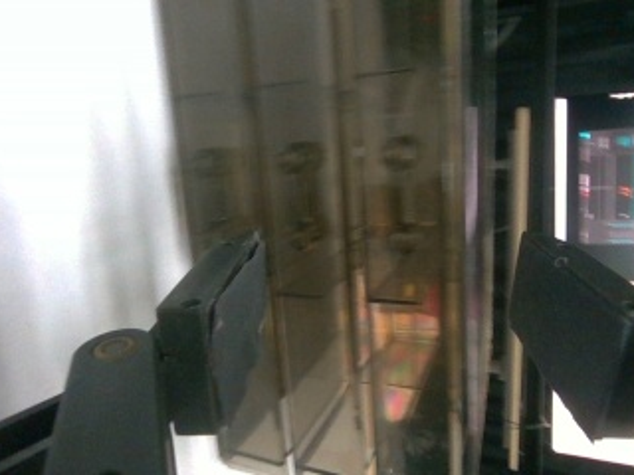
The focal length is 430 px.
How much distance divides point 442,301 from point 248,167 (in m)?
0.08

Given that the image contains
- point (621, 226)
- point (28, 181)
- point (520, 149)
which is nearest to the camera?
point (28, 181)

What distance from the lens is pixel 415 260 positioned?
0.13 metres

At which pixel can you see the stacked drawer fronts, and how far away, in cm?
(323, 196), 14.2 cm

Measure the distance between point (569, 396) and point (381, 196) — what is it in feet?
0.25

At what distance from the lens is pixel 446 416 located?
0.464 feet

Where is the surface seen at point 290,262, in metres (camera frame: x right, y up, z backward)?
(-0.009, -0.009, -0.152)

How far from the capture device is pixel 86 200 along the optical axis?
5.20 inches

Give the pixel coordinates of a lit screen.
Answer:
[615,183]

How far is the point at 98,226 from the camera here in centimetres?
13.6

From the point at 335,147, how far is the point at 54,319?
0.312ft

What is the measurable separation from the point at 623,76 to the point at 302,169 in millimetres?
1929

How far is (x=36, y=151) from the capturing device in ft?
0.39

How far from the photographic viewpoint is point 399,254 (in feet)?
0.45

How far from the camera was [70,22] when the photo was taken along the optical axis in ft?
0.41

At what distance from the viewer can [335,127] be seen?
13.5 cm

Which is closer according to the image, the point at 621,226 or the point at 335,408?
the point at 335,408

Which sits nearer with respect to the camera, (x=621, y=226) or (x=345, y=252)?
(x=345, y=252)

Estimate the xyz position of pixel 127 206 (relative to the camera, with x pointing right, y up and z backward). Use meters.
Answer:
(-0.062, 0.010, -0.145)
